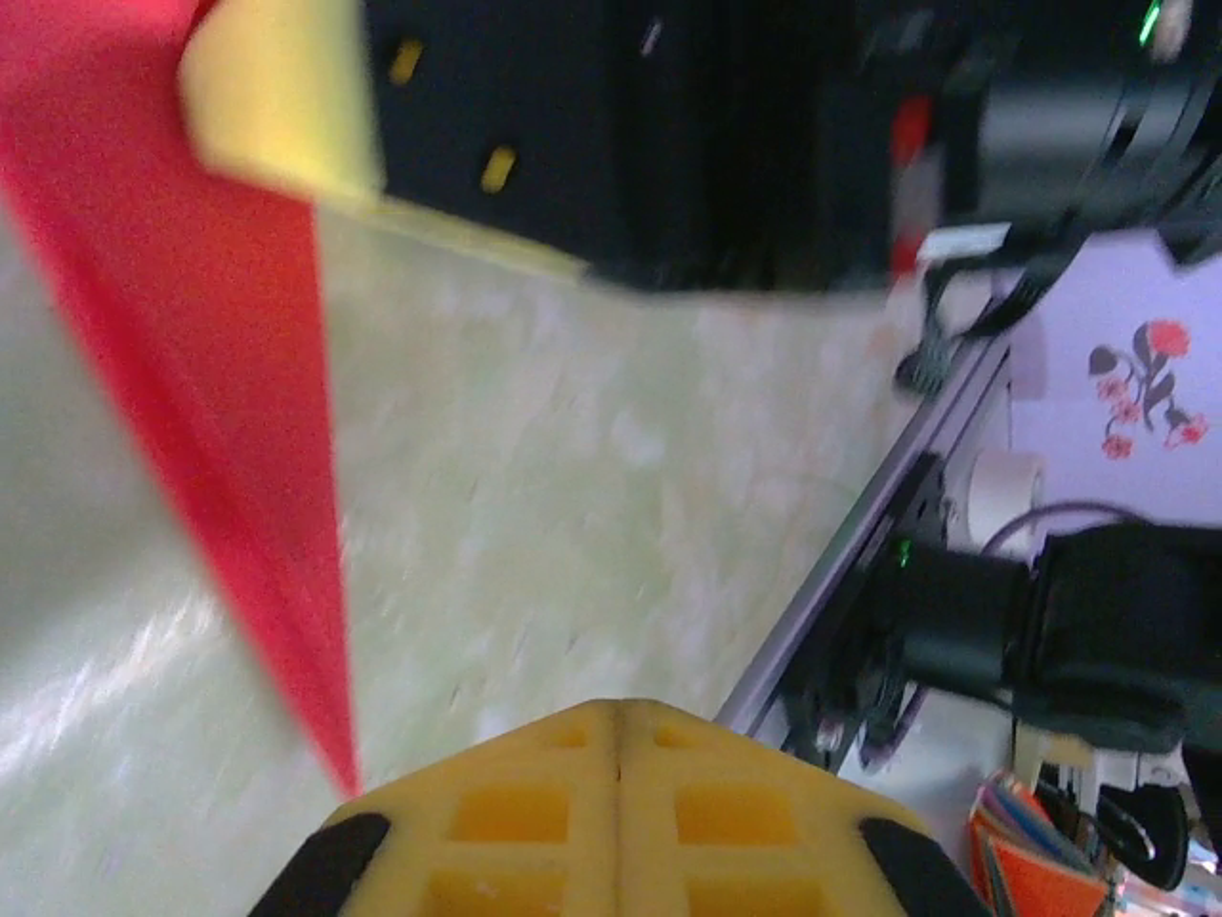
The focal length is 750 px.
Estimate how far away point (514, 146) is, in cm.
9.6
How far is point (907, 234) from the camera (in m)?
0.086
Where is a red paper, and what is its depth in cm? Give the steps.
Pixel: (180, 268)
Opposite edges: (131, 422), (321, 321)
Apparent size = sqrt((321 - 131)**2 + (422 - 321)**2) = 215 px
Actual size ~ 3.5 cm
Depth = focal length * actual size / apparent size = 750 * 3.5 / 215 = 12.2 cm
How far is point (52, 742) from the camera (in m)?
0.107
